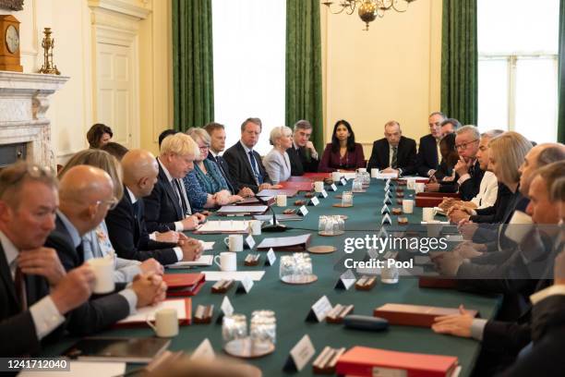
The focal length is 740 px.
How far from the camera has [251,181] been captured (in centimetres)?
779

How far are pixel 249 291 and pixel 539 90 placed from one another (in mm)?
8018

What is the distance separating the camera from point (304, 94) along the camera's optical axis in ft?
34.2

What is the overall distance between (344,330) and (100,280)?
2.91 feet

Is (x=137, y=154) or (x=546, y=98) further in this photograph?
(x=546, y=98)

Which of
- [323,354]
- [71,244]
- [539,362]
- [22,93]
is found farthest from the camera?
[22,93]

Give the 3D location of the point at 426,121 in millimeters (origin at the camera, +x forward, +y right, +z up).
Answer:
(10344, 2018, 941)

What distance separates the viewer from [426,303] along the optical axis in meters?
3.02

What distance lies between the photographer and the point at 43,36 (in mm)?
7824

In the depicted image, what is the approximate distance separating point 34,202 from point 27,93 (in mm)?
5442

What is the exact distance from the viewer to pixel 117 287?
2.98 m

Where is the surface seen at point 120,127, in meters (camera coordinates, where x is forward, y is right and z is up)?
(10.20, -2.24, 0.85)

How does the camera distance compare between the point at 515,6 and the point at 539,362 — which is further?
the point at 515,6

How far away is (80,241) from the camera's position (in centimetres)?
288

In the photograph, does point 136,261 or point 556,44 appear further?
point 556,44

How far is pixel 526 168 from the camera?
11.9ft

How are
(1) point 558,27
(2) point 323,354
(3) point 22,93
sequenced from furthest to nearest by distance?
(1) point 558,27
(3) point 22,93
(2) point 323,354

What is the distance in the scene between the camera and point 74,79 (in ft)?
28.4

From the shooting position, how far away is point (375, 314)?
276cm

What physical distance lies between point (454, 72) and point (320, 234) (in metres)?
6.14

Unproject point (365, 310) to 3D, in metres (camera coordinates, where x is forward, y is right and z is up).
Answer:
(2.90, 0.33, -0.48)

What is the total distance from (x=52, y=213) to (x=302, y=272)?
1341 mm

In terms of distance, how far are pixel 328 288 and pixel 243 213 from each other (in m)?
2.35
